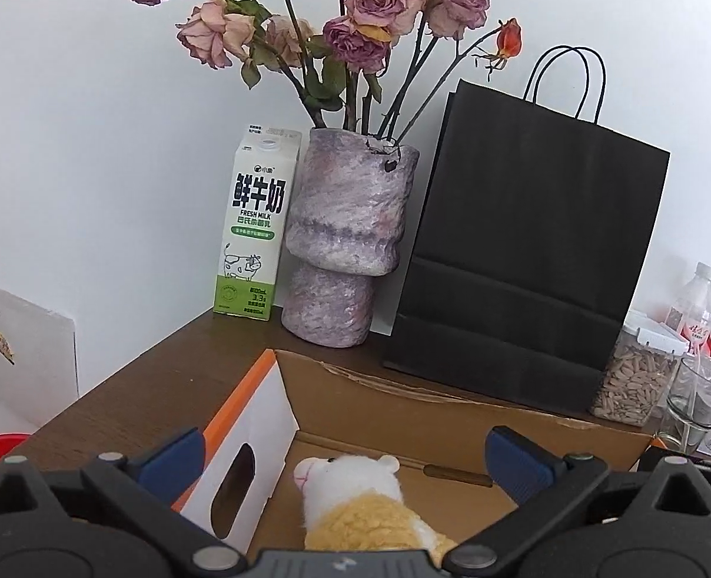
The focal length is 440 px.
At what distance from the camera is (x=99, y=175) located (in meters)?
0.642

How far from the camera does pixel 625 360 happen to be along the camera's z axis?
0.454 m

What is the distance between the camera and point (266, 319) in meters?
0.548

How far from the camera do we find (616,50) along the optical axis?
18.12 inches

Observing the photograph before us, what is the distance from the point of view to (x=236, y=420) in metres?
0.235

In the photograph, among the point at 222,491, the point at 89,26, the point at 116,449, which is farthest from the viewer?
the point at 89,26

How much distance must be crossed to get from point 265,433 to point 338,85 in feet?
1.190

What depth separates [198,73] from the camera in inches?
22.57

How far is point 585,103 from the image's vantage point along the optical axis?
48.6cm

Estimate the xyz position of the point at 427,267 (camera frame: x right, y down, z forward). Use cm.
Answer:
(7.8, -2.3, 47.2)

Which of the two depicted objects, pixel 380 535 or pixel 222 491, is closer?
pixel 380 535

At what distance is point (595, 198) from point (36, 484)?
50.4 centimetres

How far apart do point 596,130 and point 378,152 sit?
0.246 m

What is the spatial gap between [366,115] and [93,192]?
51.2 centimetres

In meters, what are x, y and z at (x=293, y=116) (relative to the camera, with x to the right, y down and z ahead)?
(-0.084, -0.237, 0.568)

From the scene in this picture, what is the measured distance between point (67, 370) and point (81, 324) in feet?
0.408

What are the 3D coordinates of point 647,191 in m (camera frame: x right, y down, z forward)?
(0.320, -0.113, 0.397)

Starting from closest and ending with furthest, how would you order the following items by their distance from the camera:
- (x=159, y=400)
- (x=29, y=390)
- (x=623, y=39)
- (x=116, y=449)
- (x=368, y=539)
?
(x=368, y=539)
(x=116, y=449)
(x=159, y=400)
(x=623, y=39)
(x=29, y=390)

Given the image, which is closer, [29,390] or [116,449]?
[116,449]

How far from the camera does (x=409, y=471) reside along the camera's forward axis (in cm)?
32.0

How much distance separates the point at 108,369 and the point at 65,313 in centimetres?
14.5

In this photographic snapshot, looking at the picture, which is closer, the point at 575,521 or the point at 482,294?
the point at 575,521

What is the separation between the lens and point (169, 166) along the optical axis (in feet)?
2.024
